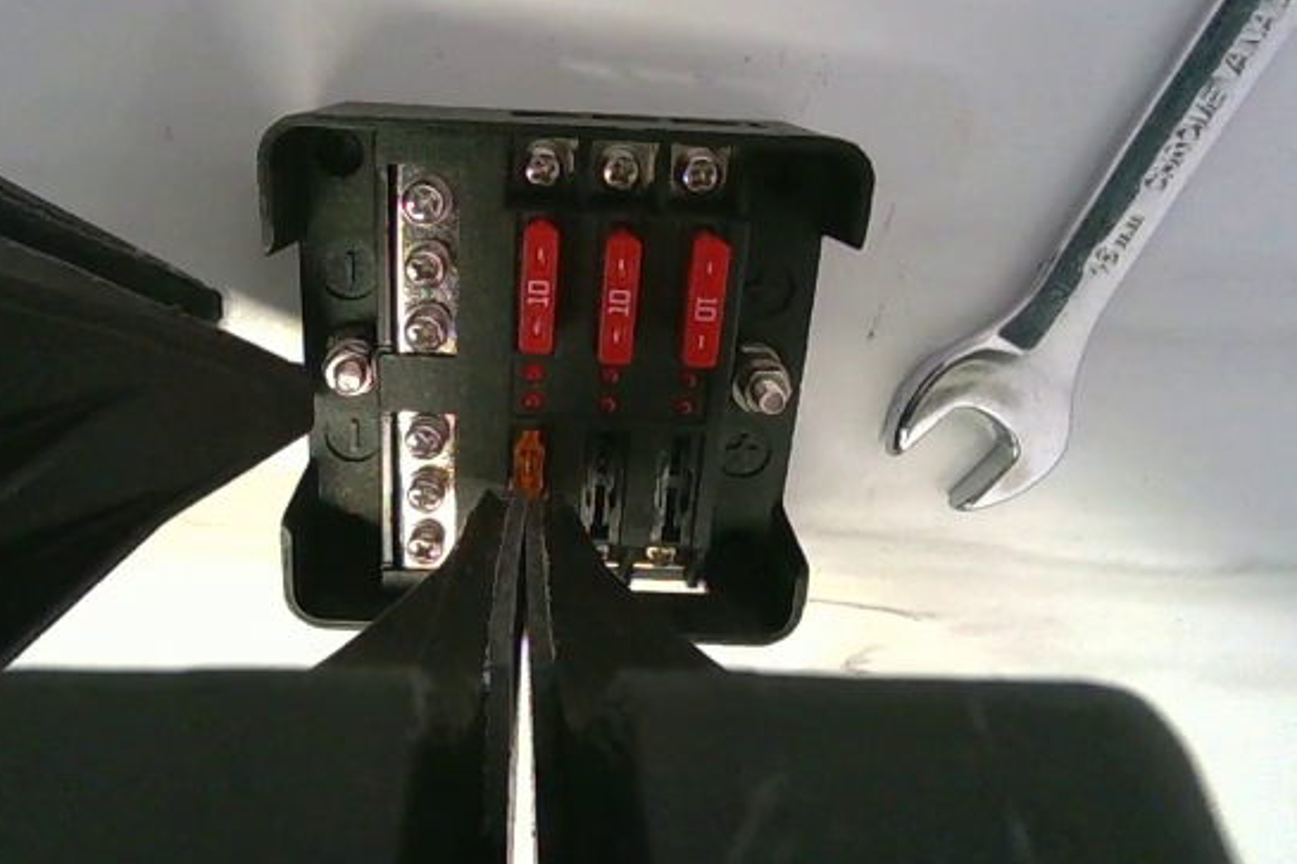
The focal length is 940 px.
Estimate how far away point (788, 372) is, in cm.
15.3
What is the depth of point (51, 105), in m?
0.16
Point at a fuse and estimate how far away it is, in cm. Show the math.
Location: (712, 251)
Endpoints: (696, 368), (713, 233)
Apparent size = √((713 - 696)² + (368 - 233)²) = 136 px
Real size ≈ 2.1 cm
Depth = focal length · real size / apparent size = 940 · 2.1 / 136 = 14.5 cm
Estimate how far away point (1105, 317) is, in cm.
17.1
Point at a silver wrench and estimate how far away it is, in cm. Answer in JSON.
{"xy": [1014, 370], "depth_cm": 17.1}
